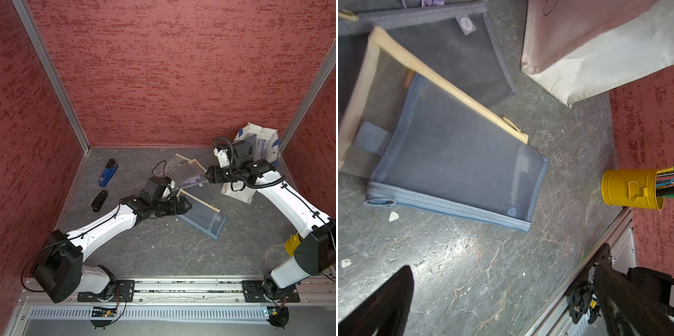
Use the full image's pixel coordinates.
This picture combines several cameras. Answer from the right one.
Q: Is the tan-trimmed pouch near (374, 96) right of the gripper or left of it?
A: left
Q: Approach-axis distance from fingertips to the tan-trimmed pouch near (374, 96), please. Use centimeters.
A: about 11.7 cm
